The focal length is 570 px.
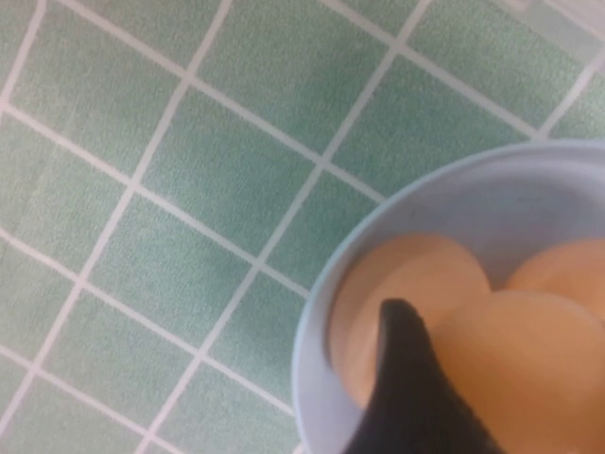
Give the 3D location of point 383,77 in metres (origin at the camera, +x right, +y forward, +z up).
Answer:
(0.026, 0.166, 0.045)

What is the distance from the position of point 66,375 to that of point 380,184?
132 mm

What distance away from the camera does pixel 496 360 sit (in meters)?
0.102

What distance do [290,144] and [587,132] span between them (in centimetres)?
8.5

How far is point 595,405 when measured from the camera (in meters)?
0.098

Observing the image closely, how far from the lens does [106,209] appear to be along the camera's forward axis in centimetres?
18.9

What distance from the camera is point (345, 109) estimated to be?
17.0 centimetres

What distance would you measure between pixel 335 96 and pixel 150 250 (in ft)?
0.259

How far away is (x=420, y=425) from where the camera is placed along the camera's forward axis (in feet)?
0.224

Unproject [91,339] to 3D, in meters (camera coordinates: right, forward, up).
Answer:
(-0.072, 0.203, -0.037)

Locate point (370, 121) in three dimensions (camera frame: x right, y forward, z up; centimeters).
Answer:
(2.2, 17.0, 3.3)

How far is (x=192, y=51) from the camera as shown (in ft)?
0.562

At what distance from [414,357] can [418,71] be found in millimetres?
102

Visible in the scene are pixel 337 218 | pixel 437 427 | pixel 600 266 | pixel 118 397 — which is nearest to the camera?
pixel 437 427

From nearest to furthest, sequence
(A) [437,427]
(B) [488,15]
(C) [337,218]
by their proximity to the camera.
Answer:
(A) [437,427]
(B) [488,15]
(C) [337,218]

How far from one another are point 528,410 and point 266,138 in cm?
10.9

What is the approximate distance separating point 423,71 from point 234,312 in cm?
9.7

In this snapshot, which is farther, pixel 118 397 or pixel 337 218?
pixel 118 397

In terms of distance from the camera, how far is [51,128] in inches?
7.25

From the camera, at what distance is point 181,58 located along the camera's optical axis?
172 millimetres

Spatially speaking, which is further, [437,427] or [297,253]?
[297,253]

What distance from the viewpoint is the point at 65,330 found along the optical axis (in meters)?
0.204

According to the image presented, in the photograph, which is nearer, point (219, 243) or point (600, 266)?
point (600, 266)
